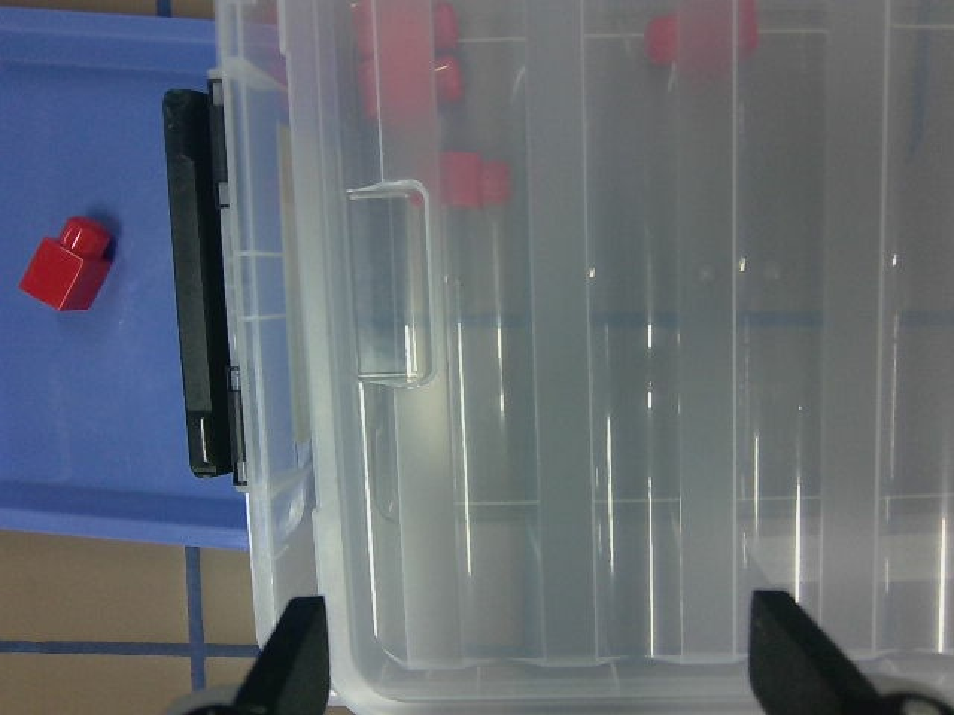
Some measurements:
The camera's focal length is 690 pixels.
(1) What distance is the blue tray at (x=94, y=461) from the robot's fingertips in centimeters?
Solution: 42.6
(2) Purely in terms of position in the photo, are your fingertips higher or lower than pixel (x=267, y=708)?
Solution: higher
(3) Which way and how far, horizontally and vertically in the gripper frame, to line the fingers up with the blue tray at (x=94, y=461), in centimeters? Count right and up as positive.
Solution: (-28.3, -4.9)
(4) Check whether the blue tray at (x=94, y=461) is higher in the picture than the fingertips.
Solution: yes
